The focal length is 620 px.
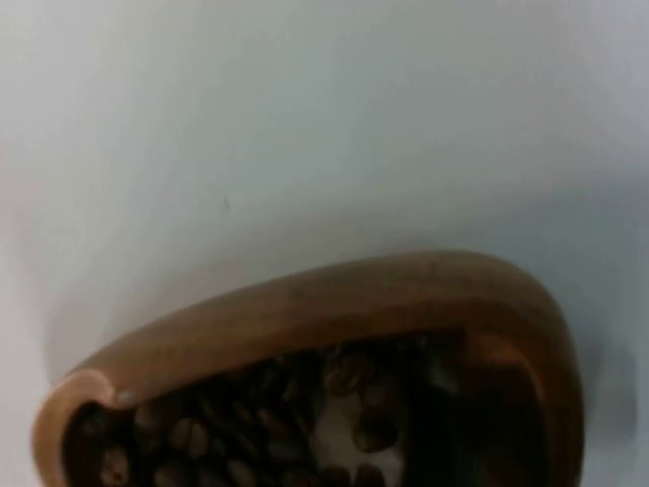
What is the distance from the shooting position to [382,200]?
121 millimetres

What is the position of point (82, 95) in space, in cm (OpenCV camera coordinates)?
(-4.5, -3.1, 11.7)

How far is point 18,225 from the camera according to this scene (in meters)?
0.123

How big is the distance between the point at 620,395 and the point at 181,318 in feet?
0.299

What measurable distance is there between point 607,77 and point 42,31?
0.105m

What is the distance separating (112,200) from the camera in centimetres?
12.2

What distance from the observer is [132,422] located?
11.2 centimetres

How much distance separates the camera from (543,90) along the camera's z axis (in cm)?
11.6

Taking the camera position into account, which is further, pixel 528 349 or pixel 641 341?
pixel 641 341

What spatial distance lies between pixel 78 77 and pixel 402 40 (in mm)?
61

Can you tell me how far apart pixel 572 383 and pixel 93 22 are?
10.6 centimetres

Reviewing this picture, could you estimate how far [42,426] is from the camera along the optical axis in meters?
0.113

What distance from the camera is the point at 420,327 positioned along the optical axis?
9.8 cm

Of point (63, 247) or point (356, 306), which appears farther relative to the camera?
point (63, 247)

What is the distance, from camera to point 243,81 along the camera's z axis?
11.6 cm

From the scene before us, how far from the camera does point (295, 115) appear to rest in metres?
0.118

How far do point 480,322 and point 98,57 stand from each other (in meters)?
0.084

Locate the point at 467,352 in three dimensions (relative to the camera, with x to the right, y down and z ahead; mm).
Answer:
(24, 15, 104)

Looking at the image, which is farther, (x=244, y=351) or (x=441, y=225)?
(x=441, y=225)

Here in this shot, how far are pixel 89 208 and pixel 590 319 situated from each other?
0.336 ft

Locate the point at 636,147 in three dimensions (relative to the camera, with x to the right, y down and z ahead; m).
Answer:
(0.059, -0.021, 0.118)
